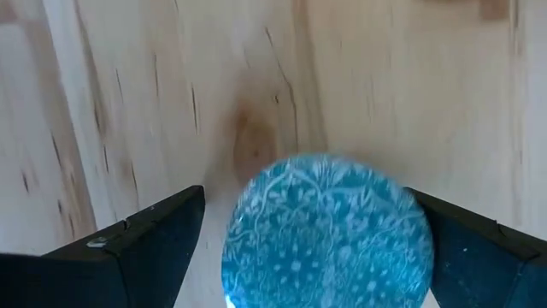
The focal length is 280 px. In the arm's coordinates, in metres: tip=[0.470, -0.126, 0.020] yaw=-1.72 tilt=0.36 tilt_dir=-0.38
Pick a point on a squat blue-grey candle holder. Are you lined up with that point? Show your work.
Squat blue-grey candle holder: pixel (329, 235)
Where the gripper would land: (301, 204)
Gap right in the image ≈ 0.001 m
Gap up in the image ≈ -0.001 m
Image right, in the arm's axes = (cos(yaw), sin(yaw)) = (cos(-1.72), sin(-1.72)) = (-0.149, -0.989)
Image up, in the arm's axes = (-sin(yaw), cos(yaw)) = (0.989, -0.149)
Move = gap right × image right + gap up × image up = 0.001 × (-0.149, -0.989) + (-0.001) × (0.989, -0.149) = (-0.001, -0.001) m
Goal = tip + move = (0.470, -0.126) + (-0.001, -0.001) = (0.469, -0.127) m
Distance to move = √((-0.001)² + (-0.001)²) = 0.001 m
Lined up (within 0.02 m)? 0.001 < 0.02, so yes
